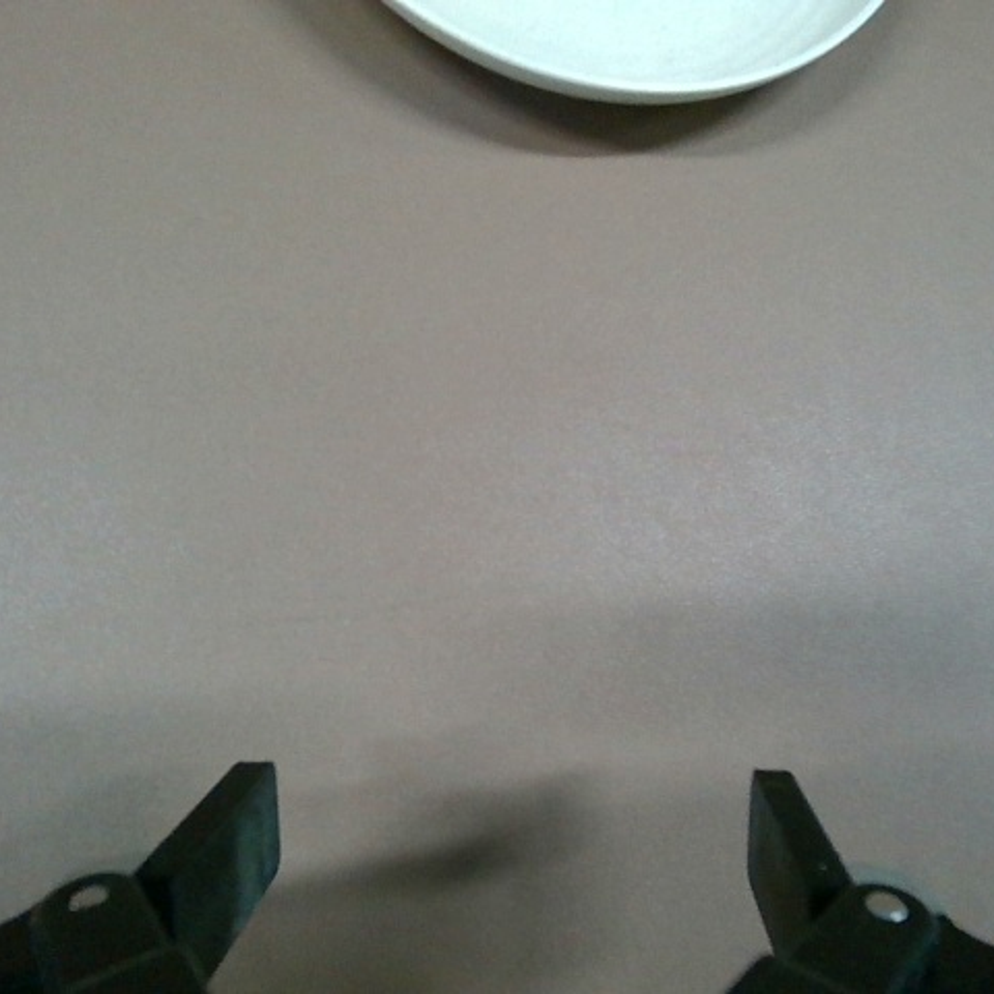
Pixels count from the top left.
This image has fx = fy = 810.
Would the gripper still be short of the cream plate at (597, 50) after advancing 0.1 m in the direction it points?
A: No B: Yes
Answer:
A
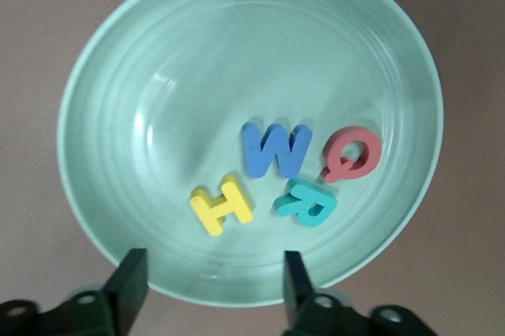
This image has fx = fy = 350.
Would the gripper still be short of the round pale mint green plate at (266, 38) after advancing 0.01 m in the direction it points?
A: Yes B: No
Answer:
A
